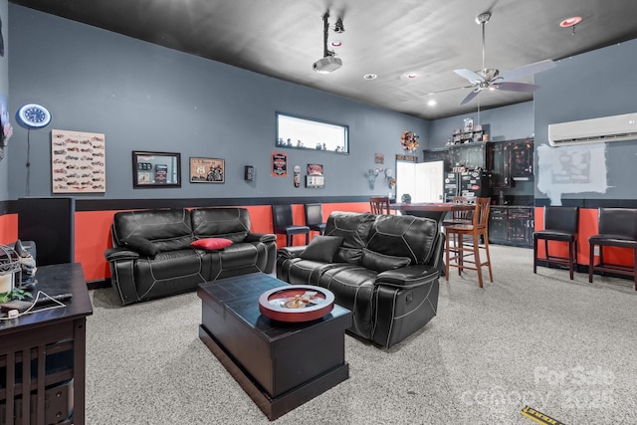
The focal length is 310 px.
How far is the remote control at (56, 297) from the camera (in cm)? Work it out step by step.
Opposite edges: (36, 302), (71, 297)
True size parallel to the image plane ≈ 15.6 cm
Apparent size = √((71 − 36)² + (302 − 297)²) = 35 px
Distance = focal length × true size / apparent size = 310 × 15.6 / 35 = 138.2 cm
